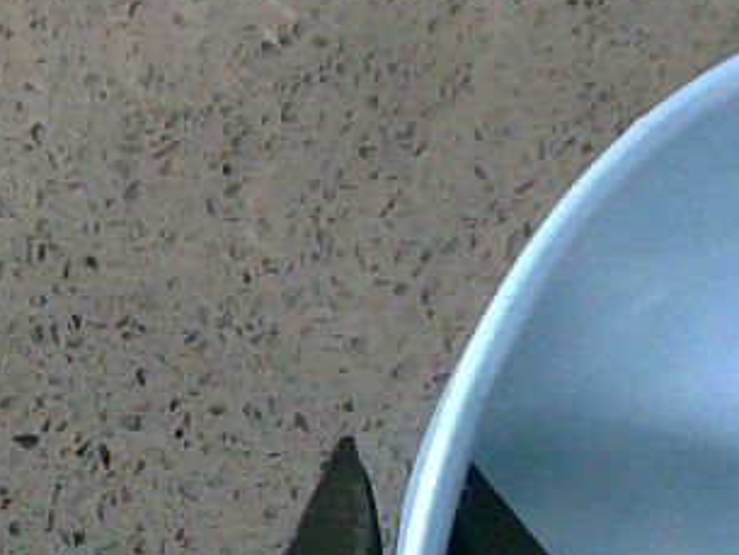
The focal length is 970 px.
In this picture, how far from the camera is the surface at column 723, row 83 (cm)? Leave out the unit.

8.5

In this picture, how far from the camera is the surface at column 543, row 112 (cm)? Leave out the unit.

16.6

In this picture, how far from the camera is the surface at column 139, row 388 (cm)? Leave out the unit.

14.2

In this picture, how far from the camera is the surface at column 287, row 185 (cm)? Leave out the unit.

15.6

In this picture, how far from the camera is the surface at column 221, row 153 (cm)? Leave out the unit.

15.6

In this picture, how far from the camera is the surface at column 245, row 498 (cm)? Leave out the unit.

13.9

